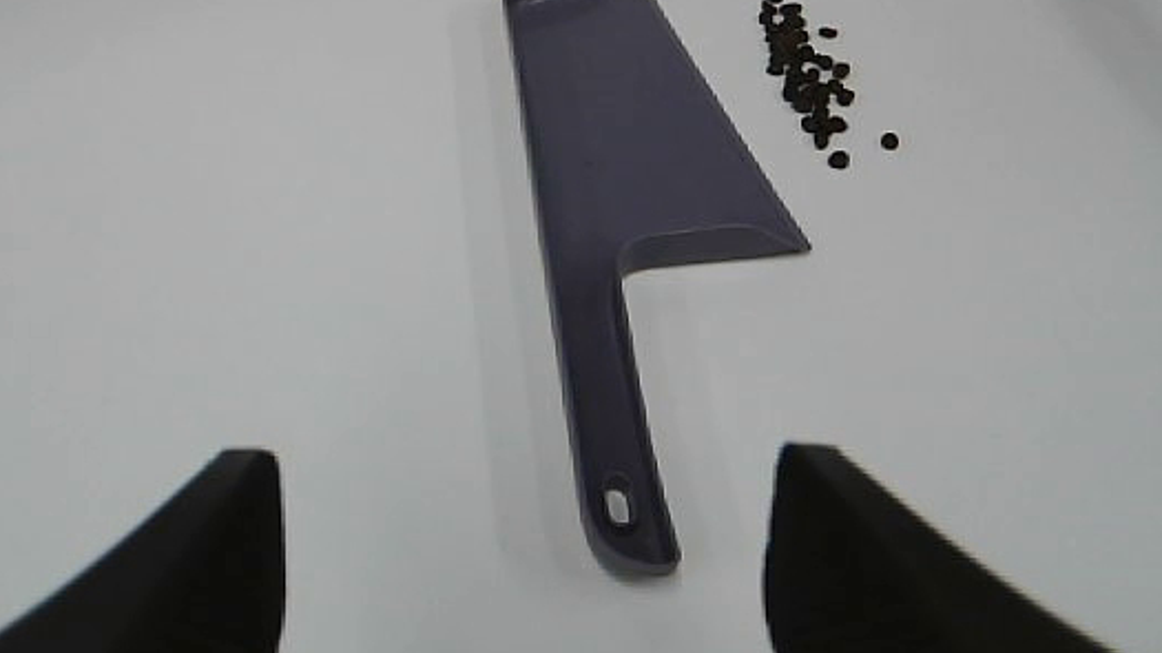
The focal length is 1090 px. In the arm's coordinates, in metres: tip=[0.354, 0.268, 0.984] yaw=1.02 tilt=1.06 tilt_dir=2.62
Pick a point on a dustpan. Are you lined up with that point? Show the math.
Dustpan: at (627, 131)
Where the gripper would land, going straight down: below the picture
Error right in the picture ≈ 0.044 m
Error up in the picture ≈ 0.314 m
Picture right, in the arm's axes = (cos(yaw), sin(yaw)) = (cos(1.02), sin(1.02)) = (0.523, 0.852)
Picture up, in the arm's axes = (-sin(yaw), cos(yaw)) = (-0.852, 0.523)
Move = error right × picture right + error up × picture up = 0.044 × (0.523, 0.852) + 0.314 × (-0.852, 0.523) = (-0.245, 0.202) m
Goal = tip + move = (0.354, 0.268) + (-0.245, 0.202) = (0.109, 0.470) m
Length of the move = √((-0.245)² + 0.202²) = 0.318 m
Lined up (within 0.02 m)? 0.318 ≥ 0.02, so no
